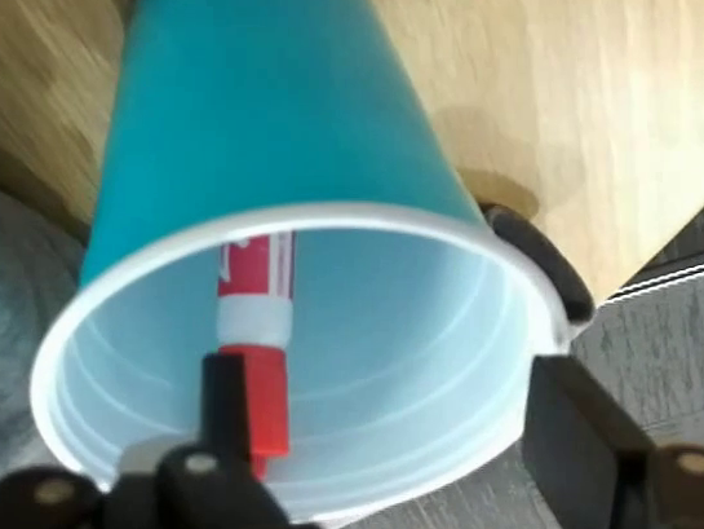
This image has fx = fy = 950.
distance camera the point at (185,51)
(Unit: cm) approximately 18.5cm
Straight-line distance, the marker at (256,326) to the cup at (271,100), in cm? approximately 5.8cm
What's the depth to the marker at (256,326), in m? approximately 0.204m
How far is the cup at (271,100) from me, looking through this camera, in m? approximately 0.164m
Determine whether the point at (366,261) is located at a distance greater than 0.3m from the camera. no
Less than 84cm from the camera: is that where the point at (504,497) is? no
